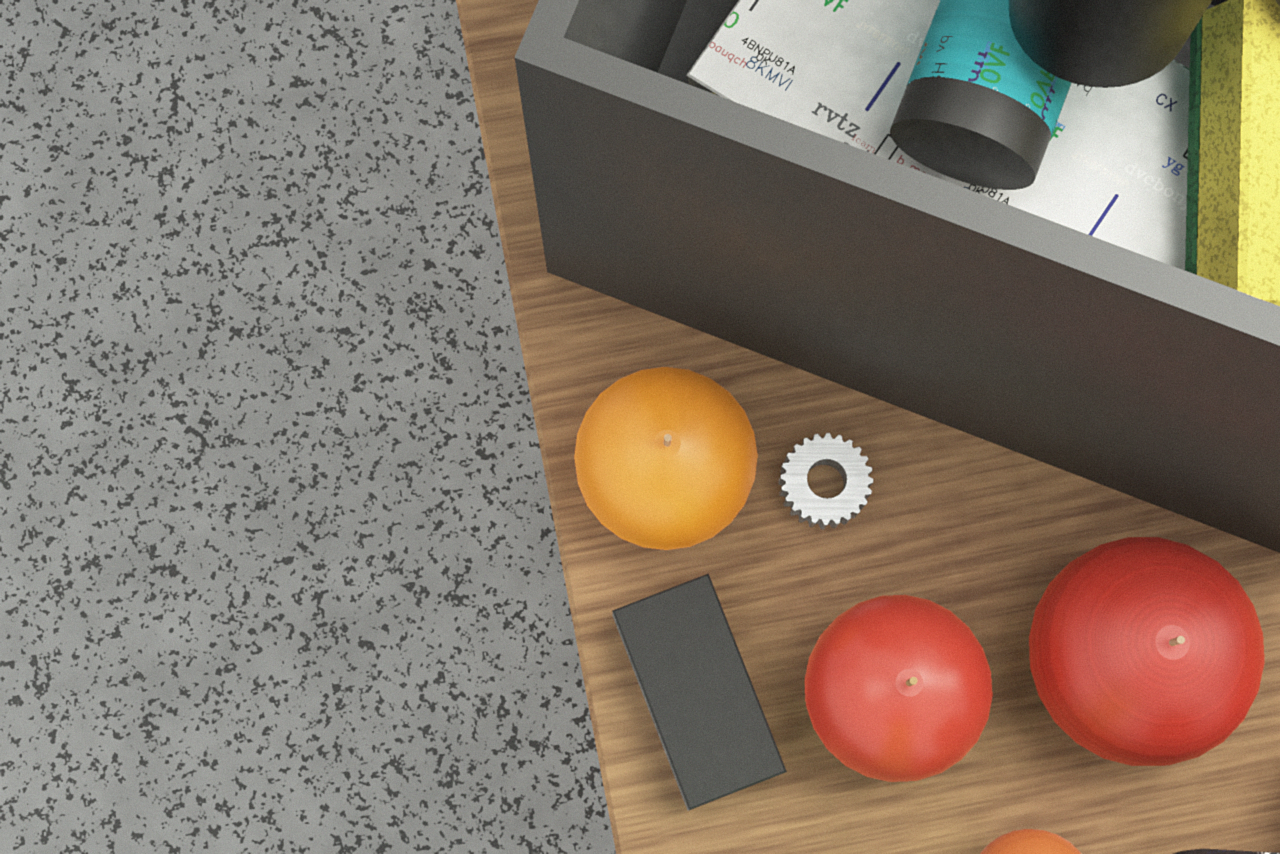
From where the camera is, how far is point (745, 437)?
0.704 metres

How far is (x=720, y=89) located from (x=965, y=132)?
10.1 cm

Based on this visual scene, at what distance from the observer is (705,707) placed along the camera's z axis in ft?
2.328

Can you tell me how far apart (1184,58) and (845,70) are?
156mm

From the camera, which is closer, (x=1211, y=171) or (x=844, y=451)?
(x=1211, y=171)

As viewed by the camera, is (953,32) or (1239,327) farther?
(953,32)

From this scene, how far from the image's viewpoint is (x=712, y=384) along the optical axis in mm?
709

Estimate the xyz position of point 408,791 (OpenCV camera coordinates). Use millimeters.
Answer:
(-181, 285, 1601)

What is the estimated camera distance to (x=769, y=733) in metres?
0.708

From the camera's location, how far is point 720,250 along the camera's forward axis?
646 mm

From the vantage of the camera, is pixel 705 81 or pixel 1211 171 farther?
pixel 705 81

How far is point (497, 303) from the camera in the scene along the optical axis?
1674 millimetres

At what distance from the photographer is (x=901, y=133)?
2.180 feet

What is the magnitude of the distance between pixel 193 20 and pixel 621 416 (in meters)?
1.138

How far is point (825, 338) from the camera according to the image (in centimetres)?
69.9

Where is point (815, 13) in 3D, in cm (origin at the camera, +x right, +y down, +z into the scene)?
(6.1, -14.3, 70.6)

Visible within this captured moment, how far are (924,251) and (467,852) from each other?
1112 mm
